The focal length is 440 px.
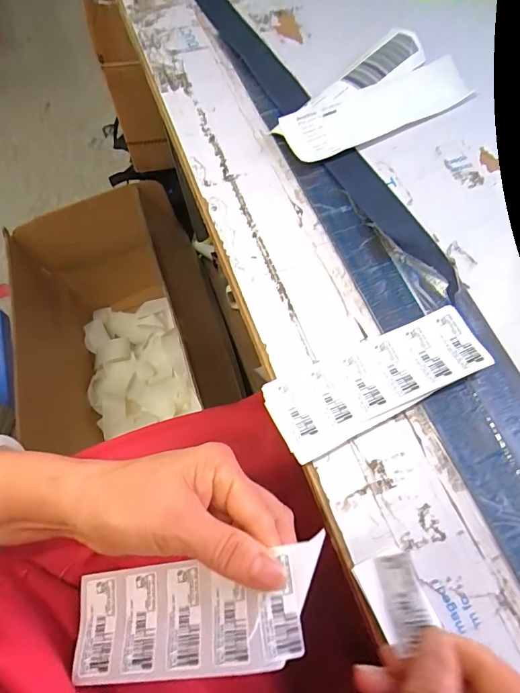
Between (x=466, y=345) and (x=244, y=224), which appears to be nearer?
(x=466, y=345)

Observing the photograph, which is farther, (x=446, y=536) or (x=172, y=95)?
(x=172, y=95)

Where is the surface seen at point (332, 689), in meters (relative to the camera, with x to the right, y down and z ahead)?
(0.046, 0.217, 0.277)

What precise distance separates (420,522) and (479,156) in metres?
0.33

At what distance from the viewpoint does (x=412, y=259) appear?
35.9 centimetres

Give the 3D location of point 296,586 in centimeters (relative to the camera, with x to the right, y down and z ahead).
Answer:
(1.8, 11.8, 21.6)

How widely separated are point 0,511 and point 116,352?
87.7 cm

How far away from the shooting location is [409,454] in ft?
0.98

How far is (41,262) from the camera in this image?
0.99 m

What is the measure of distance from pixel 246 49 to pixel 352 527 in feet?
1.71

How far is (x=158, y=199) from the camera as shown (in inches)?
36.32

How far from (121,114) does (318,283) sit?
918mm

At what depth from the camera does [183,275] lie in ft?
3.20

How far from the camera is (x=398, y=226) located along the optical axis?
0.38 meters

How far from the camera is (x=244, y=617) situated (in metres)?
0.21

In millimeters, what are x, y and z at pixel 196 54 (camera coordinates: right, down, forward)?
(-74, -342, 511)

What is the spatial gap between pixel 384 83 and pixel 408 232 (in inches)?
7.34

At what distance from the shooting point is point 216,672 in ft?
0.68

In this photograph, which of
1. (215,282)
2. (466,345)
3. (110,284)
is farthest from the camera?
(110,284)

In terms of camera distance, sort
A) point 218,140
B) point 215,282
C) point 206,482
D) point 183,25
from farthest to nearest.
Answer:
point 215,282
point 183,25
point 218,140
point 206,482

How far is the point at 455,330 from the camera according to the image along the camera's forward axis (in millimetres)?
320

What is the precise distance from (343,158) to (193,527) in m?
0.35
